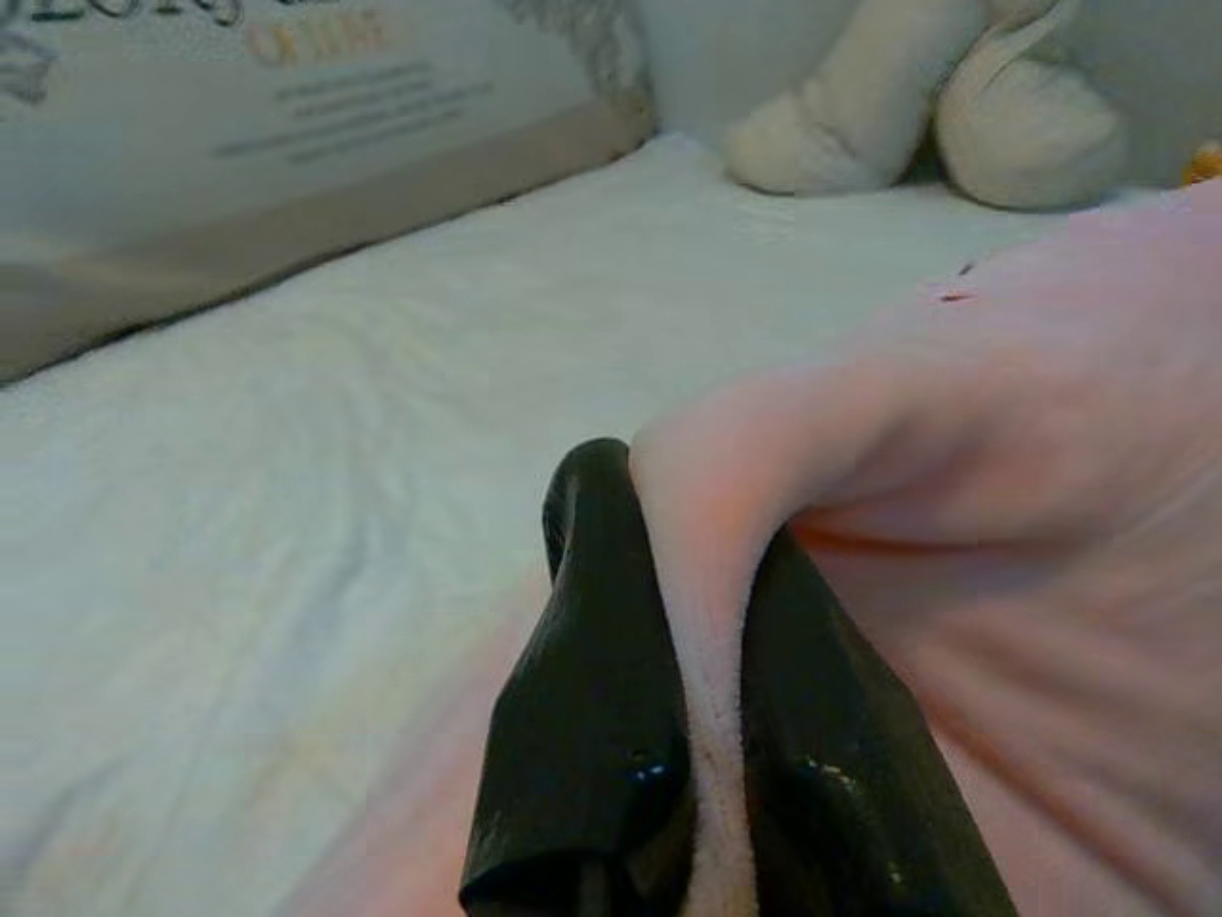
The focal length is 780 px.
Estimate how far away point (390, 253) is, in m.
0.894
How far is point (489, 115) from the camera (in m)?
1.008
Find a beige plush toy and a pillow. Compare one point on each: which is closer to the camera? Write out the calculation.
Beige plush toy: at (1028, 138), depth ≈ 84.3 cm
Pillow: at (434, 113), depth ≈ 94.4 cm
Compare the depths: 84.3 < 94.4
Answer: beige plush toy
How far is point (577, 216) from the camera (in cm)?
96.4
